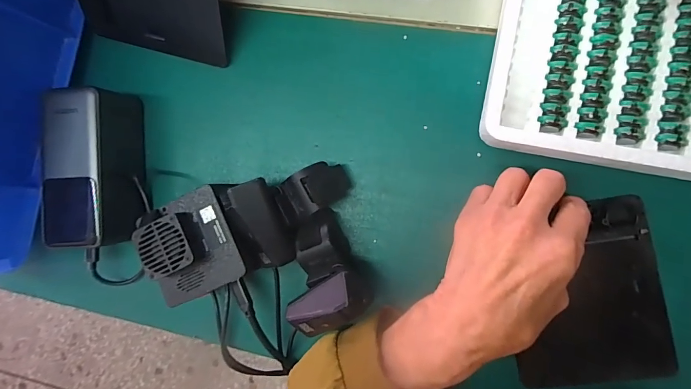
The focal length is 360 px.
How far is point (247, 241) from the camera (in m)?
0.26
